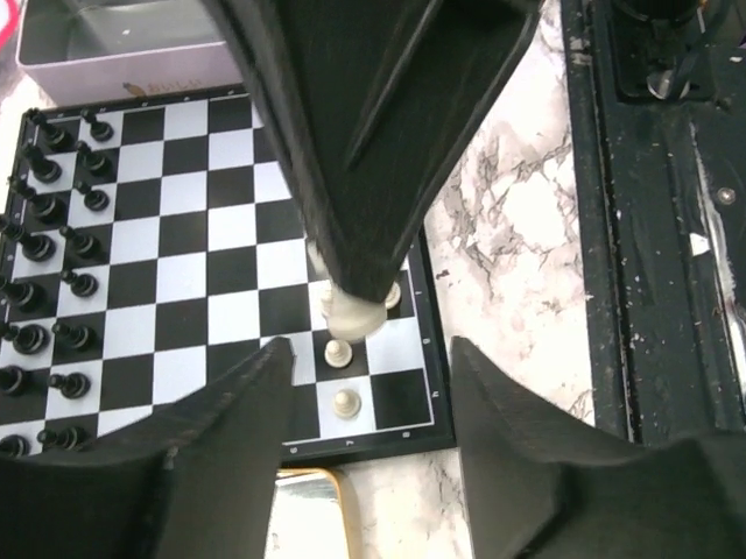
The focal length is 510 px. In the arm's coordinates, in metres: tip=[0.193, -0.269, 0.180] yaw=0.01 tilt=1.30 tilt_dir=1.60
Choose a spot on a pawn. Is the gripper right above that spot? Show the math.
Pawn: at (72, 383)
Going straight down, the gripper lands at: (370, 349)
Gap right in the picture ≈ -0.188 m
Gap up in the picture ≈ 0.025 m, after correcting for the viewing angle (in raw pixels, the point is below the landing spot)
Picture right, in the arm's axes = (cos(yaw), sin(yaw)) = (cos(0.01), sin(0.01)) = (1.000, 0.010)
Picture up, in the arm's axes = (-sin(yaw), cos(yaw)) = (-0.010, 1.000)
Move = gap right · picture right + gap up · picture up = -0.188 · (1.000, 0.010) + 0.025 · (-0.010, 1.000) = (-0.188, 0.023) m
Target = tip + move = (0.193, -0.269) + (-0.188, 0.023) = (0.005, -0.246) m
Length of the move = √((-0.188)² + 0.023²) = 0.189 m
Lined up (within 0.02 m)? 0.189 ≥ 0.02, so no
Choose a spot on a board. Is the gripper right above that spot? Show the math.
Board: at (199, 268)
Going straight down, the gripper lands at: (370, 349)
Gap right in the picture ≈ -0.126 m
Gap up in the picture ≈ 0.099 m
Picture right, in the arm's axes = (cos(yaw), sin(yaw)) = (cos(0.01), sin(0.01)) = (1.000, 0.010)
Picture up, in the arm's axes = (-sin(yaw), cos(yaw)) = (-0.010, 1.000)
Move = gap right · picture right + gap up · picture up = -0.126 · (1.000, 0.010) + 0.099 · (-0.010, 1.000) = (-0.127, 0.098) m
Target = tip + move = (0.193, -0.269) + (-0.127, 0.098) = (0.066, -0.171) m
Length of the move = √((-0.127)² + 0.098²) = 0.160 m
Lined up (within 0.02 m)? 0.160 ≥ 0.02, so no
